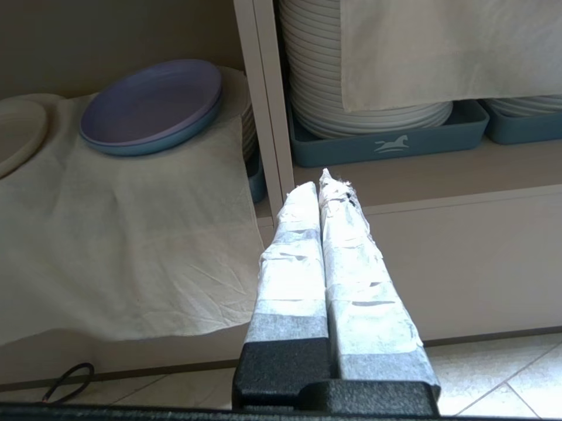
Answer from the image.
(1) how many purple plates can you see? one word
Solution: One
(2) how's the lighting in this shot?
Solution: It's uneven, with the gripper fingers brightly lit and the shelves in dimmer shade.
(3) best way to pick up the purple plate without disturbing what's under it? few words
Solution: Grip the rim, lift slowly, keep level
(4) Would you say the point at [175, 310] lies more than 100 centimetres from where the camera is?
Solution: no
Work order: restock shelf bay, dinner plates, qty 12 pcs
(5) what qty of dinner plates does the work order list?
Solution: 12 pcs
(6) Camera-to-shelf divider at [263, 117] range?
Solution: 36.1 centimetres
